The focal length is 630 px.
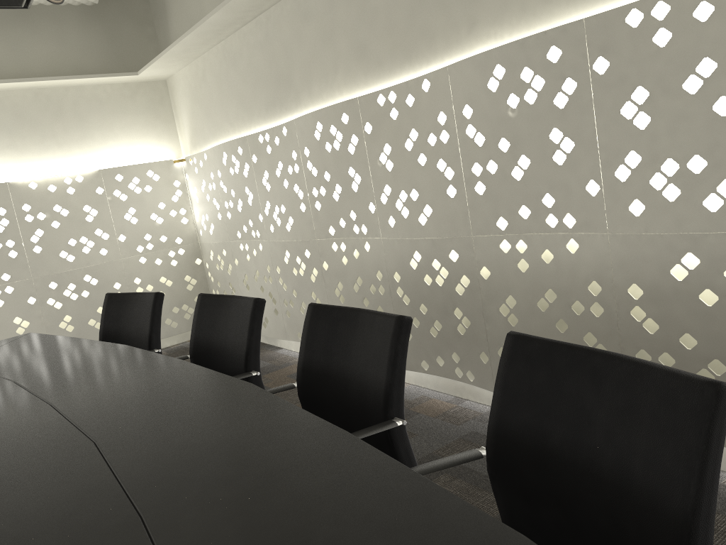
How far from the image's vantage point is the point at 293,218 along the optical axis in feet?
11.7

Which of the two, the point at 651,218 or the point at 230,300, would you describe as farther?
the point at 230,300

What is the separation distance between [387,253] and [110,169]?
8.40 feet

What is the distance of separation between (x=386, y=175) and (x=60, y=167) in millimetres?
2799

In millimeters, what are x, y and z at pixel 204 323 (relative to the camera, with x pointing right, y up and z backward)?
(-550, -178, -2181)

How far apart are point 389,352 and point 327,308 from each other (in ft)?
1.04

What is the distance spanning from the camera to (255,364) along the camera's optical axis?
6.33ft

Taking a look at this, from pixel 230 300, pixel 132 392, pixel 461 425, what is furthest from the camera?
pixel 461 425

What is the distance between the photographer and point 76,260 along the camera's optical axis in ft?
14.4

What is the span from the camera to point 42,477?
110 centimetres

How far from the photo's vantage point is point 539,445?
3.38ft

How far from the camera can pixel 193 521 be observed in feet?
2.82

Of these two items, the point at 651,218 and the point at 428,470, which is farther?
the point at 651,218

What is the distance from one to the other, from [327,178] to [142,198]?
194 centimetres

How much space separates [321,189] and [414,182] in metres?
0.88

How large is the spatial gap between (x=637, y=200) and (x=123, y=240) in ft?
12.6

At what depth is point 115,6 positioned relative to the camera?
4.63 m

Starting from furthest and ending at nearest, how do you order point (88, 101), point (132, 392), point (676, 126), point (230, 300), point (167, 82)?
point (167, 82) > point (88, 101) > point (230, 300) > point (676, 126) > point (132, 392)

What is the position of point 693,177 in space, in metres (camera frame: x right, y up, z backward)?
(0.90, 0.26, -1.71)

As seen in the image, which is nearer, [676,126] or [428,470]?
[428,470]

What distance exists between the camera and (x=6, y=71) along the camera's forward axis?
167 inches

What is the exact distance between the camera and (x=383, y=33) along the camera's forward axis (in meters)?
2.71

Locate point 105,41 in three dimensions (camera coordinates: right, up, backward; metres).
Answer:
(-1.88, 1.69, -4.60)
